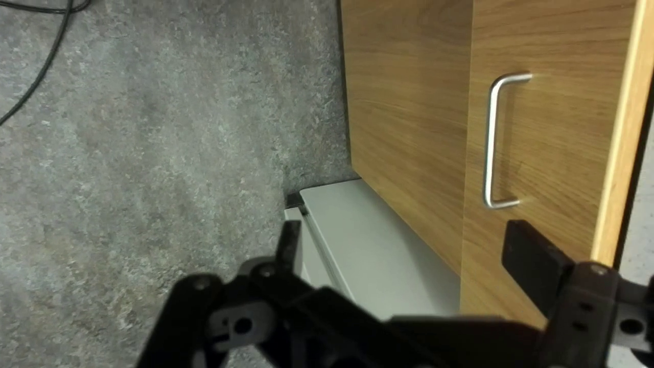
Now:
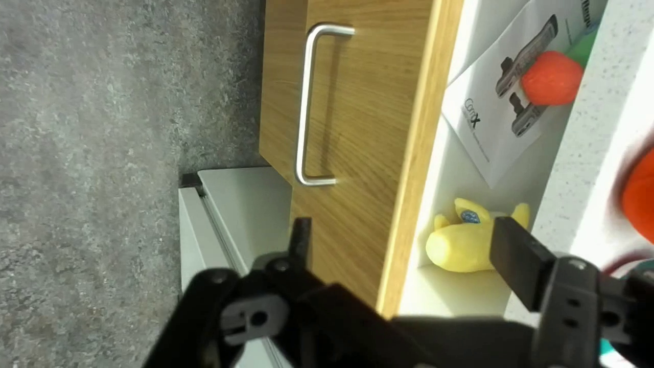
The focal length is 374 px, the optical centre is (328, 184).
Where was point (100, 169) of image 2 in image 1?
[221, 198]
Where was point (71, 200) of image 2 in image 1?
[202, 227]
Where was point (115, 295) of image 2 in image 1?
hidden
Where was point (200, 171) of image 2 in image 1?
[302, 190]
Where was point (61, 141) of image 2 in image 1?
[189, 179]
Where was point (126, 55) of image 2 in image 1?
[230, 99]
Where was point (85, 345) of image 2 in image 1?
hidden
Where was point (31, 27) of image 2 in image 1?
[158, 91]
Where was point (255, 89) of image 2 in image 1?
[343, 107]
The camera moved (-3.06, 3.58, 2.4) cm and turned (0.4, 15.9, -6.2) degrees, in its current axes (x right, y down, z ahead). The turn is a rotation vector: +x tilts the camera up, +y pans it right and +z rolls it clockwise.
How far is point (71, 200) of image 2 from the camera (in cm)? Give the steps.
In image 1: (202, 227)
Lens distortion: small
With the camera's turn undone = (202, 227) rotated by (-0.4, -15.9, 6.2) degrees = (66, 214)
Parallax in y = 214 - 200 = 14 px
Pixels from centre = 214 - 184 = 30 px
Depth = (focal length * move down - pixels from centre * move ahead) / parallax = (374 * 3.58 - 30 * 2.4) / 14 = (1338.92 - 72) / 14 = 1266.92 / 14 = 90.5 cm
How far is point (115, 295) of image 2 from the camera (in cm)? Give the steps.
In image 1: hidden, so can't triangulate
Depth ≈ 100.7 cm
